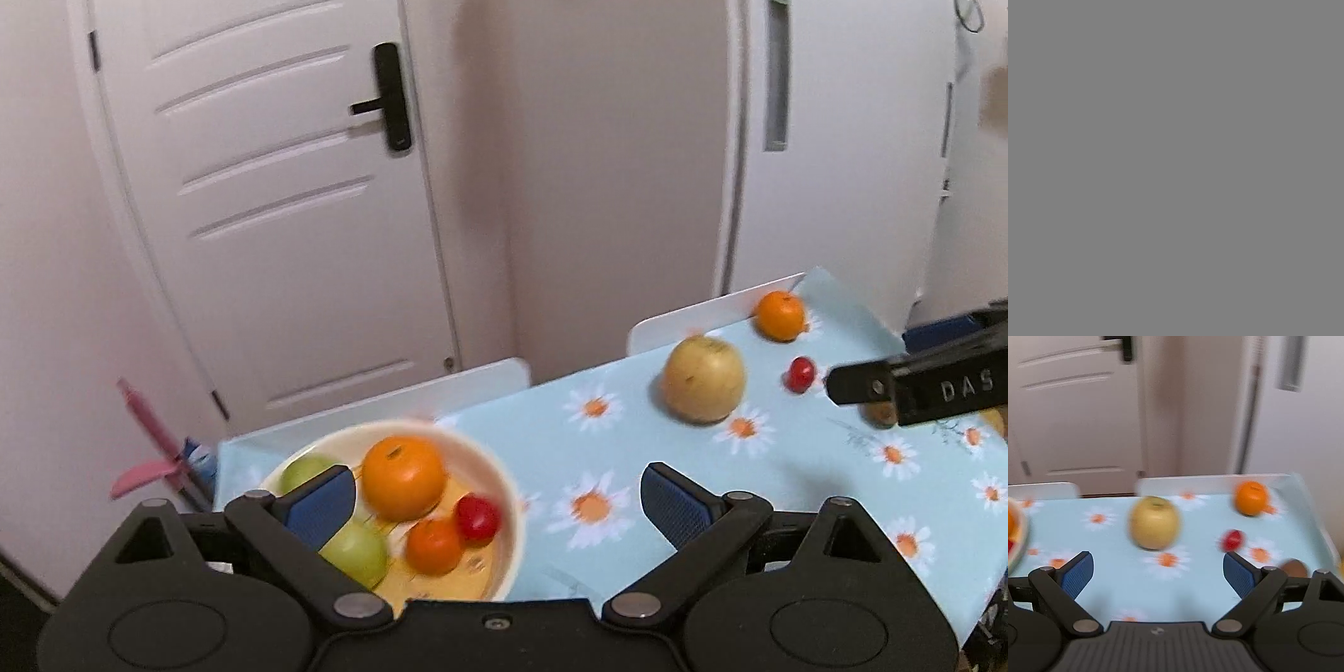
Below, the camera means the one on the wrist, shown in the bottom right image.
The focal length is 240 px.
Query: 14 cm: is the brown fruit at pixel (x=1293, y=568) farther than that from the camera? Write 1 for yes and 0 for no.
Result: 1
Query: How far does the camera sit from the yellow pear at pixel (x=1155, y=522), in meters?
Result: 0.311 m or so.
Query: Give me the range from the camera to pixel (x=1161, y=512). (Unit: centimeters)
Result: Close to 31.6 cm.
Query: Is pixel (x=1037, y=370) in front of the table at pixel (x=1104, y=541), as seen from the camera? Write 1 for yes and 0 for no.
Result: 0
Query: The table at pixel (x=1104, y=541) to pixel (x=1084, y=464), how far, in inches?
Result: Straight line: 45.4 in.
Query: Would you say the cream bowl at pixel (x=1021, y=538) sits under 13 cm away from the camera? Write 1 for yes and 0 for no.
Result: 0
